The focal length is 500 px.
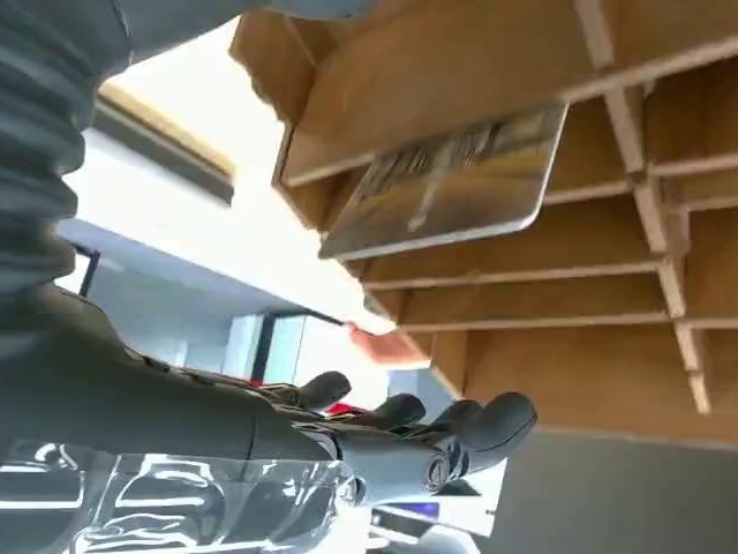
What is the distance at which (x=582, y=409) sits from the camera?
0.19 m

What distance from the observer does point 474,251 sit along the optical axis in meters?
0.16

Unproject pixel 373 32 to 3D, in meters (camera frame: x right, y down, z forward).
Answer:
(0.002, -0.080, 0.163)

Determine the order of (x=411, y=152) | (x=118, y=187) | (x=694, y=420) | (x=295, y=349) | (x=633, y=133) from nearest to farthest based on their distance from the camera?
(x=633, y=133) < (x=411, y=152) < (x=694, y=420) < (x=118, y=187) < (x=295, y=349)

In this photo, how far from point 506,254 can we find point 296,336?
3.31m

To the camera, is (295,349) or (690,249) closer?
(690,249)

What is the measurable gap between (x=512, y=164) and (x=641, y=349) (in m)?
0.13

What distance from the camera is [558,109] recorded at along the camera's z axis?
10.5cm

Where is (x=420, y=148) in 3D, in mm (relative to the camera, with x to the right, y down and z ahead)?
(14, -34, 130)

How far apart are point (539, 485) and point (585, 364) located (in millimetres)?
147

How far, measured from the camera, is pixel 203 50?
235 mm

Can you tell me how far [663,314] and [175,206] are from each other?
0.965 ft

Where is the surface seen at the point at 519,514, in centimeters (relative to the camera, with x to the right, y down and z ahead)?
(9.5, 15.0, 30.6)

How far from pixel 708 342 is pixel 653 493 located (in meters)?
0.15

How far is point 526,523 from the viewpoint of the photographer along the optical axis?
0.985 ft

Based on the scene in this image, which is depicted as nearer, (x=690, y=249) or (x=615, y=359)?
(x=690, y=249)

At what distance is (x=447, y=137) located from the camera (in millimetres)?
126

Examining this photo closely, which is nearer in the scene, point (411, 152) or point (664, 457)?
point (411, 152)

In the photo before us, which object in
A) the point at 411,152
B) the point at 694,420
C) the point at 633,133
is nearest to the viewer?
the point at 633,133

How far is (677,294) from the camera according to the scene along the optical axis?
0.13 m

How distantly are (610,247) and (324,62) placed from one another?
114mm

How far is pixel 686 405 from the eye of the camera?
6.72 inches

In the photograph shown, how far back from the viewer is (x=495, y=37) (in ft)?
0.41
